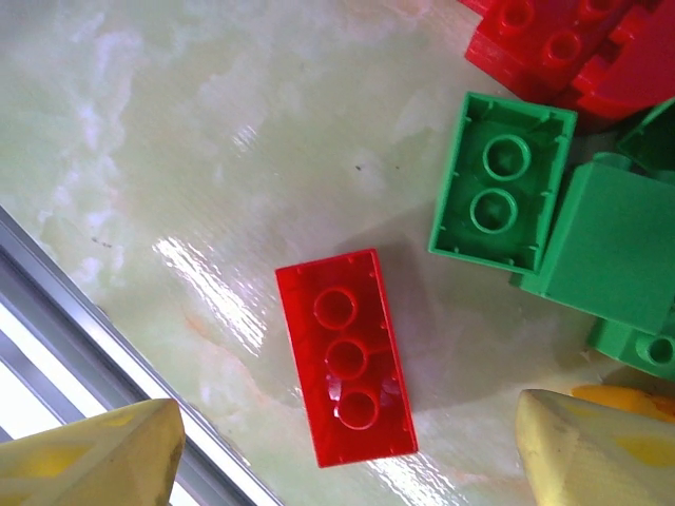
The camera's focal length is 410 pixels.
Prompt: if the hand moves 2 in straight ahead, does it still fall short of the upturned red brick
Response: No

